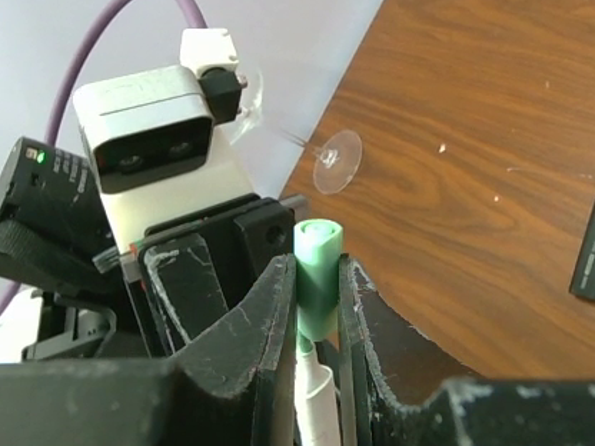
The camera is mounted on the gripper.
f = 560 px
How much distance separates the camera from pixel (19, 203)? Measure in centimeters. About 25.6 cm
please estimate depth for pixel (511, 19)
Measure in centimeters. About 50.4 cm
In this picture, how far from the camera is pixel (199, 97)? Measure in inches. About 7.6 in
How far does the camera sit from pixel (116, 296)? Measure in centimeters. About 30.7 cm
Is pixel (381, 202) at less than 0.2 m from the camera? No
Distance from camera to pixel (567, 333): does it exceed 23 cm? Yes
